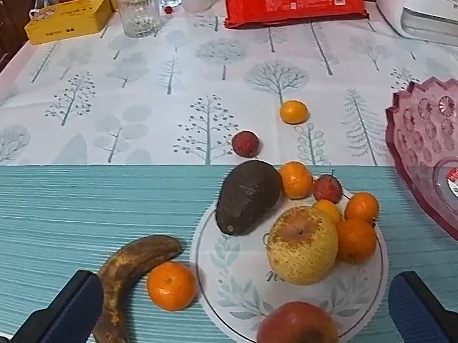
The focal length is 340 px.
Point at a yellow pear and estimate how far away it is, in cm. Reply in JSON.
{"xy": [303, 246], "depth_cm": 27.5}
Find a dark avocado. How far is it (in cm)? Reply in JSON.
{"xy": [247, 196], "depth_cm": 32.3}
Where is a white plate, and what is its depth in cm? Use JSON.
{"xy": [233, 296], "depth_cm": 31.1}
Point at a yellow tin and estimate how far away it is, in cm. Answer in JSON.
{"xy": [70, 19], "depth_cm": 58.5}
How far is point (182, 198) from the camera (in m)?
0.38
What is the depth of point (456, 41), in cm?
58.2
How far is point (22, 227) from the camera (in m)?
0.35
